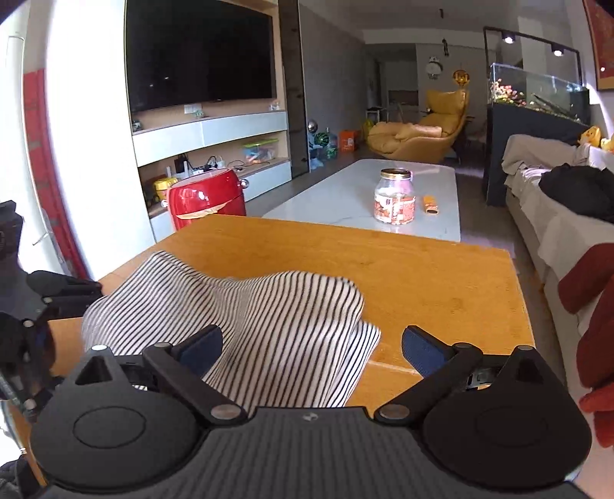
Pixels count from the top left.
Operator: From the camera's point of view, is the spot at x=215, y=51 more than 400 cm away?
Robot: nope
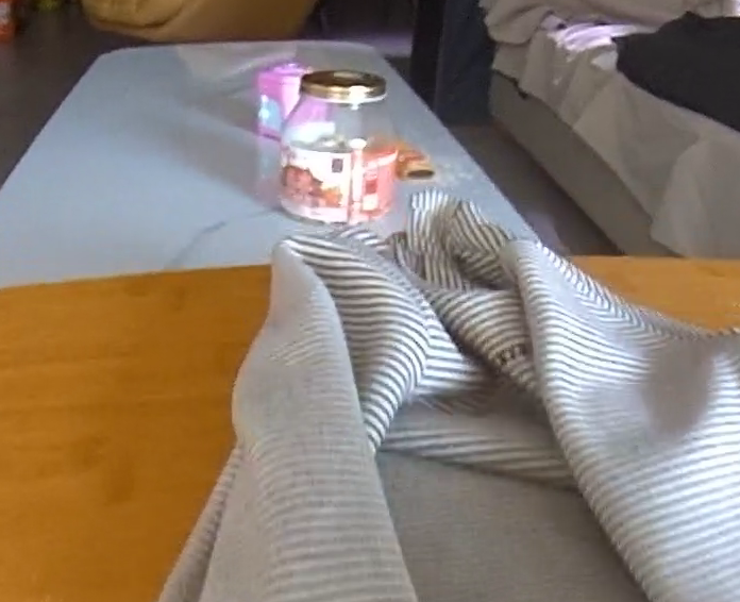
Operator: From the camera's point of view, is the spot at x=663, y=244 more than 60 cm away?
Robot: yep
